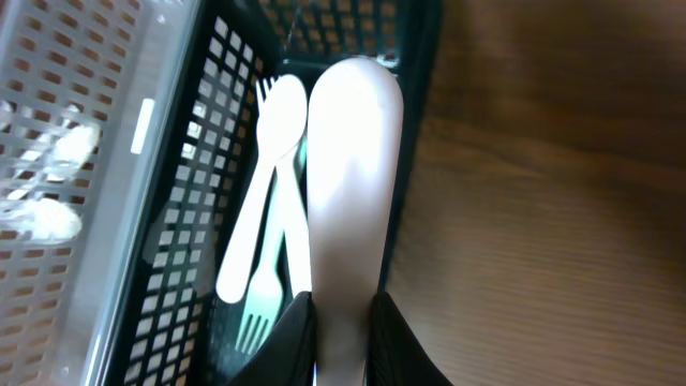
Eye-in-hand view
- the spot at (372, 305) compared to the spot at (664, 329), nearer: the spot at (372, 305)
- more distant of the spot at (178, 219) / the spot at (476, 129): the spot at (476, 129)
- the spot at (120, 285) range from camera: 0.173 m
